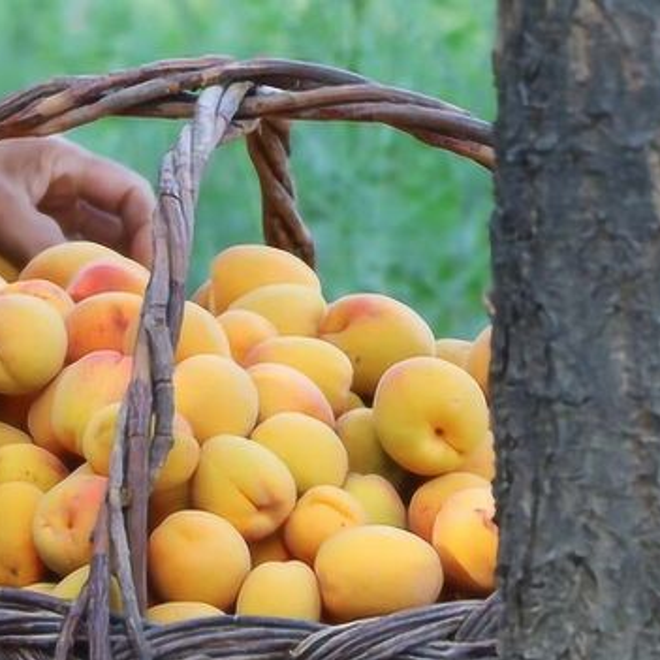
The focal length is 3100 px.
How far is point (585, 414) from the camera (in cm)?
102.1
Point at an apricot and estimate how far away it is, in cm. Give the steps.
Pixel: (377, 572)
Endpoints: (318, 576), (440, 568)
Span in pixels = sqrt((440 - 318)**2 + (576 - 568)**2) = 122 px
True span ~ 4.8 cm
Distance = focal length * true span / span in pixels = 3100 * 4.8 / 122 = 122.0 cm
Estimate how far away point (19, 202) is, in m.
1.466
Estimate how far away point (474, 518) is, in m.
1.234
